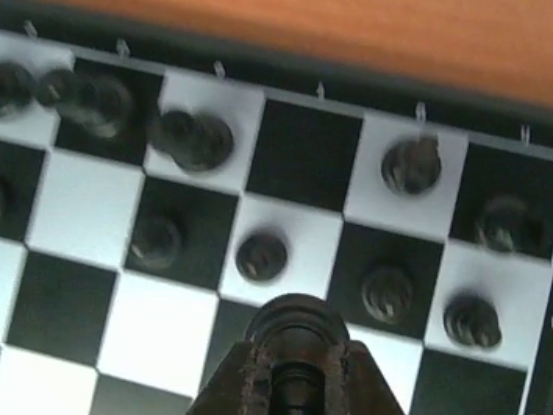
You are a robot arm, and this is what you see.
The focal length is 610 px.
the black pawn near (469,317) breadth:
0.6 inches
